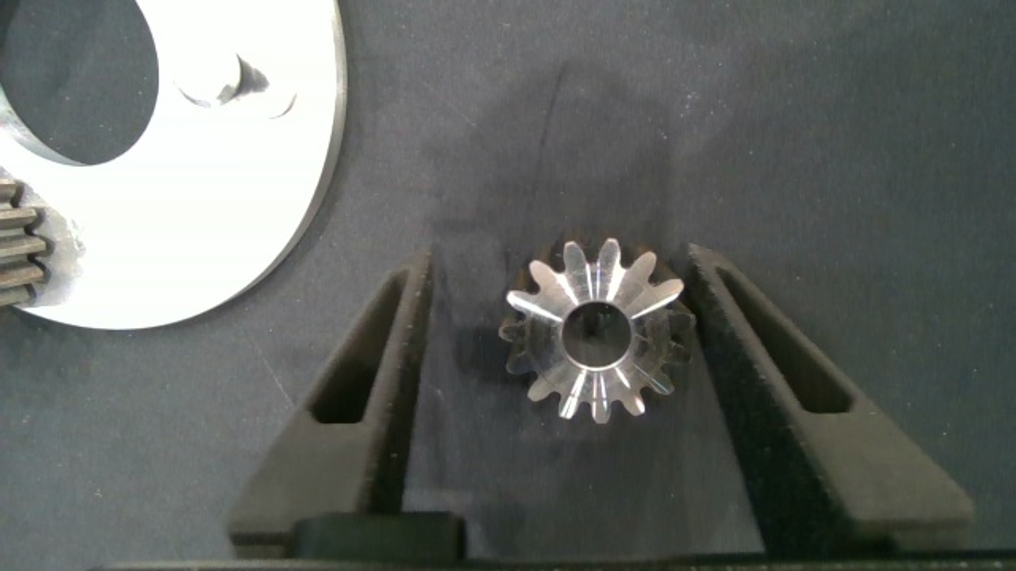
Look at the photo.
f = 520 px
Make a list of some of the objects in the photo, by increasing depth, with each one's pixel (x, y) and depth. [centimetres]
1. silver metal gear: [599, 332], 11.3 cm
2. silver metal gear: [19, 272], 13.1 cm
3. round metal plate: [208, 200], 13.1 cm

